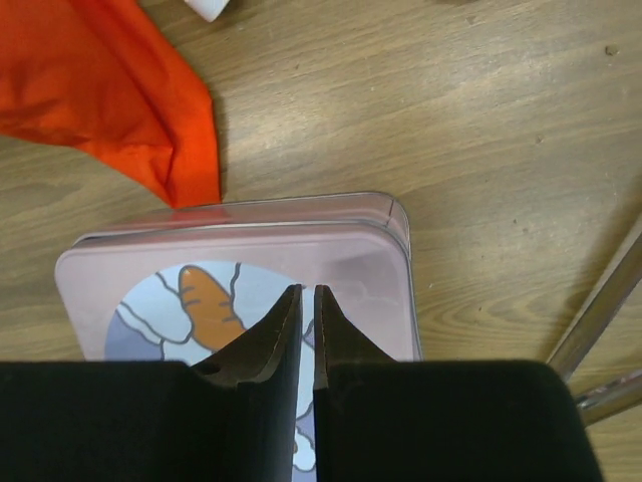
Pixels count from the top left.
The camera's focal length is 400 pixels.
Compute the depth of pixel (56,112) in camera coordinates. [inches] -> 6.7 inches
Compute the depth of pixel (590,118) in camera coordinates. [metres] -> 0.193 metres
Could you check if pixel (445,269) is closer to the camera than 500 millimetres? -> Yep
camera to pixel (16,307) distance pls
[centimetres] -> 30.9 centimetres
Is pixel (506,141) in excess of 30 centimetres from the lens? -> Nope
